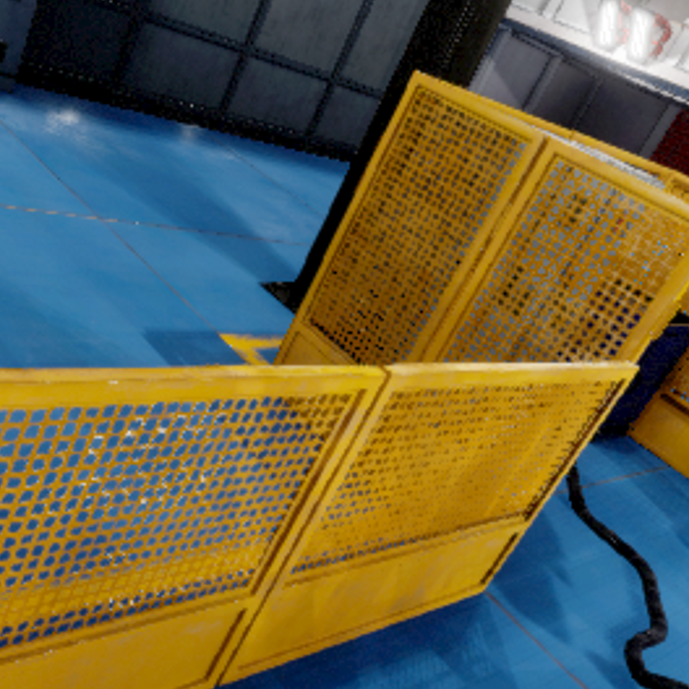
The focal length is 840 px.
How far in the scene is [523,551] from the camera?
17.8 ft

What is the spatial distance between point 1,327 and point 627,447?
225 inches

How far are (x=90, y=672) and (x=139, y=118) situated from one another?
32.2ft

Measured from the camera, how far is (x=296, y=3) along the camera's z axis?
1254 centimetres

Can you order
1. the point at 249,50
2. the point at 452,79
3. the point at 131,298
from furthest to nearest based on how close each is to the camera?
the point at 249,50 → the point at 452,79 → the point at 131,298

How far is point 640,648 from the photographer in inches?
194

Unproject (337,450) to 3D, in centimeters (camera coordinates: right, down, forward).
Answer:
(-4, 35, 279)

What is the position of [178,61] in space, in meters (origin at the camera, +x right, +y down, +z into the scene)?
(-2.42, -4.04, 11.67)

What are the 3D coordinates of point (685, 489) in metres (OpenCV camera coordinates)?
(2.85, 1.25, 7.78)

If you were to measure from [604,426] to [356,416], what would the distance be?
5.52 m

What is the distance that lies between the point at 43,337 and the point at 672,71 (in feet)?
75.3

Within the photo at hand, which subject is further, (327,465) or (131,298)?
(131,298)

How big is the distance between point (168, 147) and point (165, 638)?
8660 mm

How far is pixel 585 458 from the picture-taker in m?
7.37

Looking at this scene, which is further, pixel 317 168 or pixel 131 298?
pixel 317 168

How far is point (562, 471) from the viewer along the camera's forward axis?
4.45 meters

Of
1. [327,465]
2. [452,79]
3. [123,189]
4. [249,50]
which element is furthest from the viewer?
[249,50]

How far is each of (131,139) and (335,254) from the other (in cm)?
564

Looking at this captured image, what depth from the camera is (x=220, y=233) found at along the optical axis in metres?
8.33

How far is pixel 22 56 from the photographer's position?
9.37 metres

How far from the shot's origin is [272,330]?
6.72 metres

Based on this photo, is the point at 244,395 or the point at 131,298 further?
the point at 131,298

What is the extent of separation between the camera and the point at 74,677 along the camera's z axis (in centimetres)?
256
